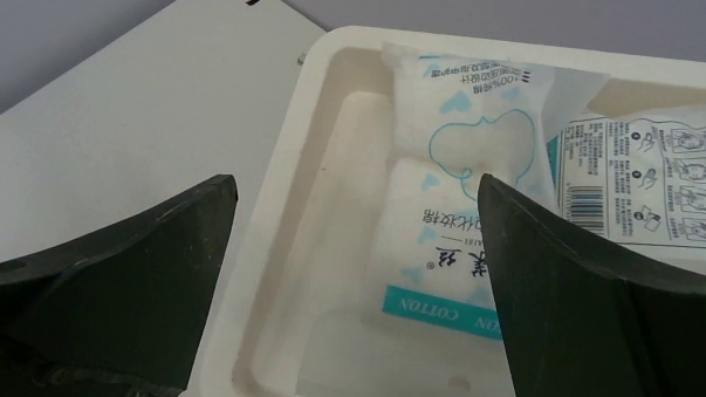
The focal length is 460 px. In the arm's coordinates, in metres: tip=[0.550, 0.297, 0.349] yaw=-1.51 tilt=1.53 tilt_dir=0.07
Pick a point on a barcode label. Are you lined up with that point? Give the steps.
Barcode label: pixel (583, 211)
Going straight down, the gripper lands at: (404, 370)
Error right in the picture ≈ 0.085 m
Error up in the picture ≈ 0.010 m
Picture right, in the arm's axes = (cos(yaw), sin(yaw)) = (cos(-1.51), sin(-1.51)) = (0.061, -0.998)
Picture up, in the arm's axes = (-sin(yaw), cos(yaw)) = (0.998, 0.061)
Move = error right · picture right + error up · picture up = 0.085 · (0.061, -0.998) + 0.010 · (0.998, 0.061) = (0.015, -0.084) m
New position = tip + move = (0.550, 0.297) + (0.015, -0.084) = (0.565, 0.213) m
Length of the move = √(0.015² + (-0.084)²) = 0.085 m
Lined up (within 0.02 m)? 0.085 ≥ 0.02, so no
